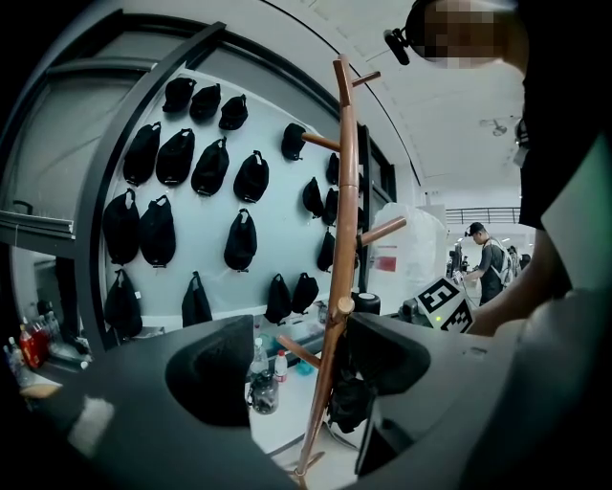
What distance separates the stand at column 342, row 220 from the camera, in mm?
Approximately 212 mm
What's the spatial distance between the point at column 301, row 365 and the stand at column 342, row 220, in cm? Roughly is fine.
Approximately 95 cm
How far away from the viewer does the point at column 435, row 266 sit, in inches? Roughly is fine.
Approximately 18 in
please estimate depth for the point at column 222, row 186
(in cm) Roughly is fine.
Approximately 57 cm
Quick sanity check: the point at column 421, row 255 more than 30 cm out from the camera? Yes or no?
Yes
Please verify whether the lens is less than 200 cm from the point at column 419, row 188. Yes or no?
No
